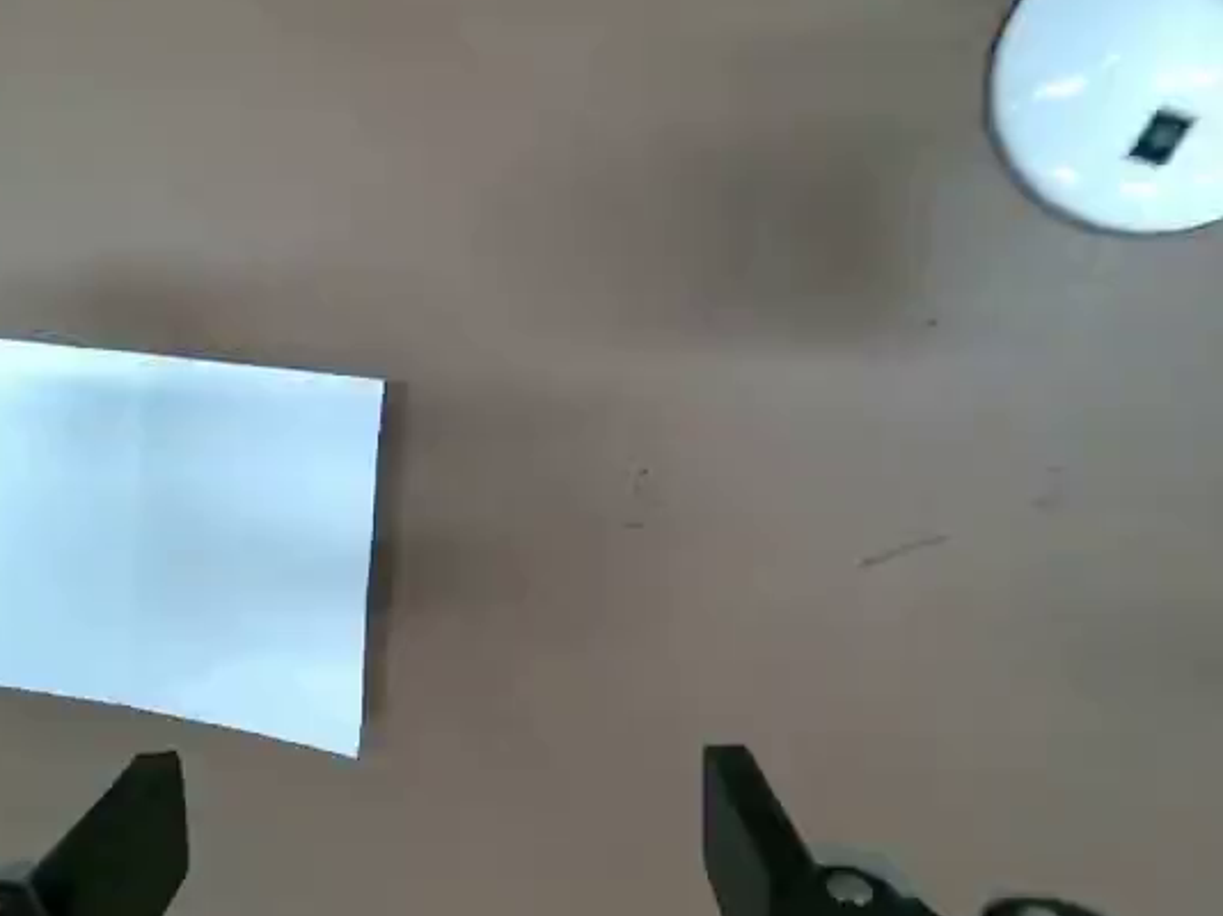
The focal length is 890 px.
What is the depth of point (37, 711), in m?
0.534
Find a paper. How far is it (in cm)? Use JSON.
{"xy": [147, 525], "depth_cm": 50.6}
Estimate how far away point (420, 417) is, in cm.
47.4
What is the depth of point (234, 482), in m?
0.494
